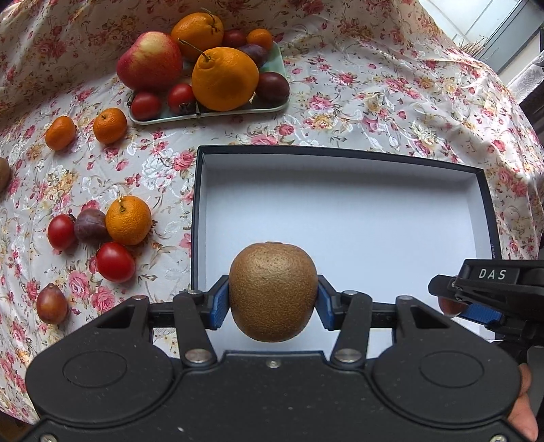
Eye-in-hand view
Suppose the lens faces north horizontally: is the box at (380, 223) more to the west or east of the image centre? -> east
If the robot shifts sideways to the camera's left, does it go away from or toward the box at (380, 223)? -> away from
Suppose the kiwi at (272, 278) and the apple were aligned directly in front of the lens, one behind the other. Which would be hidden, the apple or the kiwi? -> the apple
Suppose the apple is centered in the frame; which way should the camera turn to center the kiwi instead, left or right? -> right
In a 1x2 grid whose cells are indexed by decreasing x, which cell contains the apple, column 1 or column 0? -> column 1
If the image were rotated by four quarter turns, would the floral cloth at (376, 79) sit on the left or right? -> right
